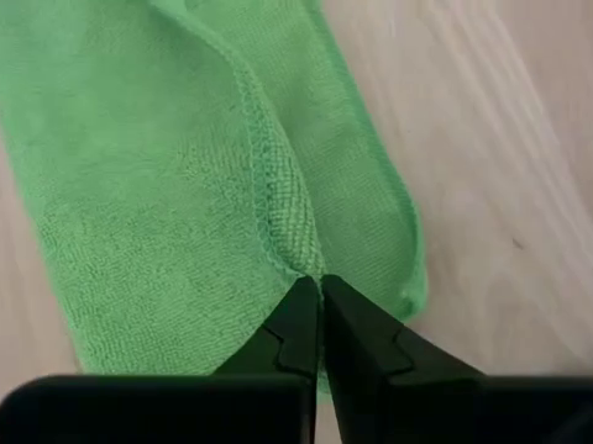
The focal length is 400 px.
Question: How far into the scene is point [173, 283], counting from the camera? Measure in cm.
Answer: The camera is 16.3 cm from point [173, 283].

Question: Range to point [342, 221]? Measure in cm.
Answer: Approximately 14.8 cm.

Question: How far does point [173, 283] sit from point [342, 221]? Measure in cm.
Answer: I get 7.4 cm.

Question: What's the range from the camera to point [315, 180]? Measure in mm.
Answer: Roughly 151 mm from the viewpoint.

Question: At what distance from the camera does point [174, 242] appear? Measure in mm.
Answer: Approximately 165 mm.

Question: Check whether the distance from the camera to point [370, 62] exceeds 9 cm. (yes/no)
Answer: Yes

